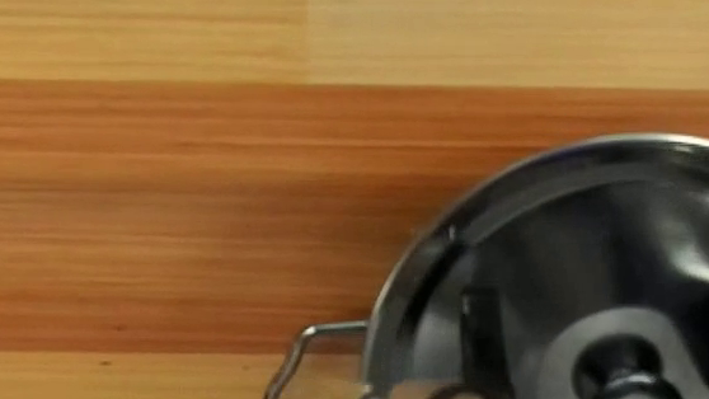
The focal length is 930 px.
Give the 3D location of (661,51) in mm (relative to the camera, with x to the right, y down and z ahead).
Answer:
(62, -30, 186)

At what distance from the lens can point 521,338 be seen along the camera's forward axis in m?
0.171

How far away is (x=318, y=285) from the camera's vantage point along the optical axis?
20.9 centimetres

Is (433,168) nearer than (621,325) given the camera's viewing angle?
No

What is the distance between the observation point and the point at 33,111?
203 mm

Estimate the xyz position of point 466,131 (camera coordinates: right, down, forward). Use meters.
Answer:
(0.024, -0.014, 0.195)

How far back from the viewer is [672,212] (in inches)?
6.51

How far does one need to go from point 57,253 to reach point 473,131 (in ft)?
0.310

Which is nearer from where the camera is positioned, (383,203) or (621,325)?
(621,325)

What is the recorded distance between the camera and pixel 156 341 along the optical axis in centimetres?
21.7

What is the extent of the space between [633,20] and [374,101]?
5.5cm

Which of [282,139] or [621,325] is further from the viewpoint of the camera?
[282,139]

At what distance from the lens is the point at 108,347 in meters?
0.219

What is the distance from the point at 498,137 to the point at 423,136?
1.6 centimetres

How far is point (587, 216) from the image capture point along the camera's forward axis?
0.169 metres

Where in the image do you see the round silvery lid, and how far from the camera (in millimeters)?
[573,233], 169 millimeters

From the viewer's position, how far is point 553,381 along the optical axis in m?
0.169

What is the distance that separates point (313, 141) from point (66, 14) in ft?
0.177
